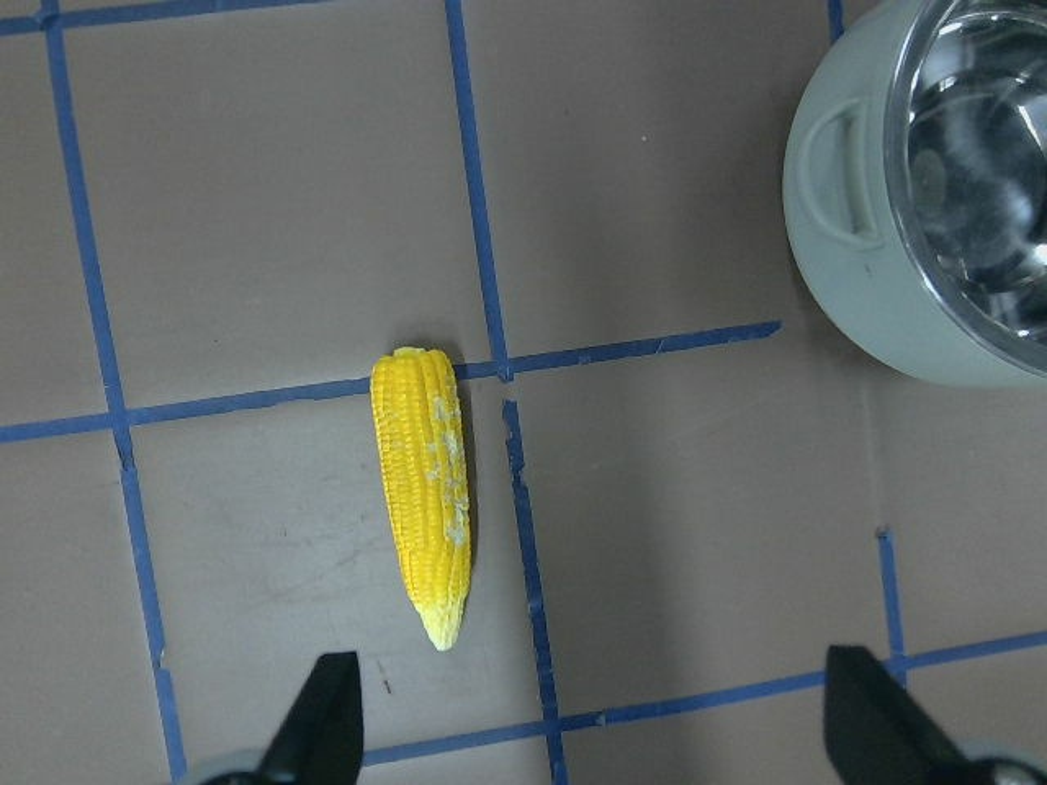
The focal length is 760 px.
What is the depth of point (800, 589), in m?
0.50
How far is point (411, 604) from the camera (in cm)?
48.8
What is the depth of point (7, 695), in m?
0.47
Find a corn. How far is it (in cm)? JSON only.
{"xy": [416, 408], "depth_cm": 44.2}
